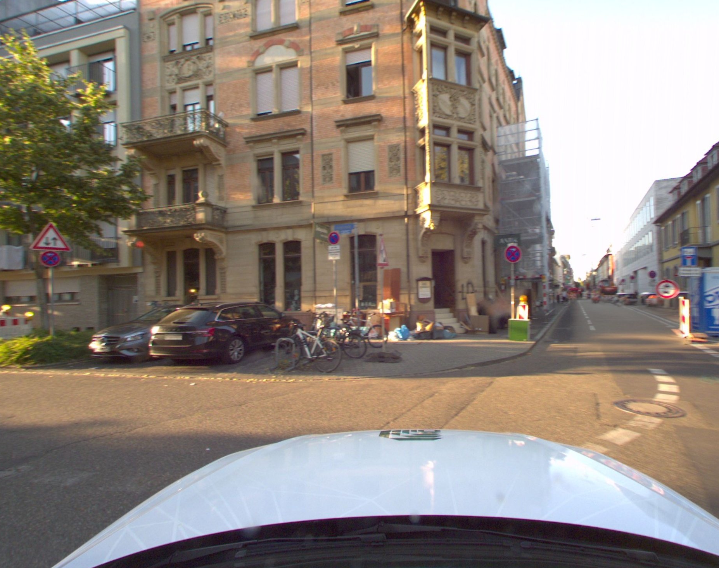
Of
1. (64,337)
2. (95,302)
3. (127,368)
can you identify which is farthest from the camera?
(95,302)

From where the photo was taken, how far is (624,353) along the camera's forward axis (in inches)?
337

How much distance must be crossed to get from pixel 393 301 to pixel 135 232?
11540mm

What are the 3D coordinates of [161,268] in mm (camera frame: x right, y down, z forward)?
(-8899, -694, 18513)

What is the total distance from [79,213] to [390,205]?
31.4 feet

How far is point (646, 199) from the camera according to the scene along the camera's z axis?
1543 inches

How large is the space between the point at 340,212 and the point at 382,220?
184cm

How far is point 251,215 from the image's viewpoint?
54.9ft

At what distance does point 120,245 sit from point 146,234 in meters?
2.41

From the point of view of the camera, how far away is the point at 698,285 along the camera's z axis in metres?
10.5

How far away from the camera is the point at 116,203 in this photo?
13.1 m

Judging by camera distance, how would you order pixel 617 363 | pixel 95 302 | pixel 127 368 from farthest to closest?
pixel 95 302 > pixel 127 368 > pixel 617 363

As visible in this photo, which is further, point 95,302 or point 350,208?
point 95,302

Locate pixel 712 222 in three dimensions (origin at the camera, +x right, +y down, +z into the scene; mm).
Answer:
(21172, -3651, 20104)

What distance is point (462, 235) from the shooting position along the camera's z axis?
14.5 meters

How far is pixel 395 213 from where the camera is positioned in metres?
14.1

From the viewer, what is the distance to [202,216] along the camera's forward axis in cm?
1618

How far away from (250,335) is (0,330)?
1336cm

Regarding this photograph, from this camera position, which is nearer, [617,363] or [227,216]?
[617,363]

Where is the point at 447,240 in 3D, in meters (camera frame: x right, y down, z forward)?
(3.56, -1.71, 14.63)

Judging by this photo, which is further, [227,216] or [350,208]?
[227,216]

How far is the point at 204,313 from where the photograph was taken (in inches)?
365

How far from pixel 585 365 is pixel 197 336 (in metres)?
8.49
